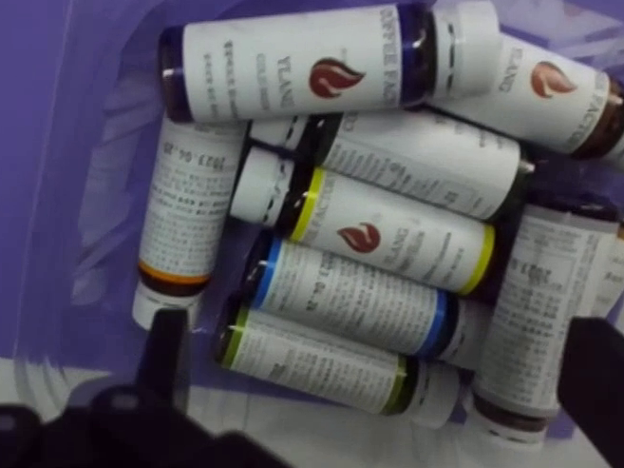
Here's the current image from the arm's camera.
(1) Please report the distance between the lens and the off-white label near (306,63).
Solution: About 16 centimetres.
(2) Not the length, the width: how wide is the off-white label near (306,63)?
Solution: Around 2 centimetres, I'd say.
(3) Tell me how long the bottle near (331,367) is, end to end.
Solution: It comes to about 8 centimetres.
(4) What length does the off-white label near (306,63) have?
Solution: About 5 centimetres, I think.
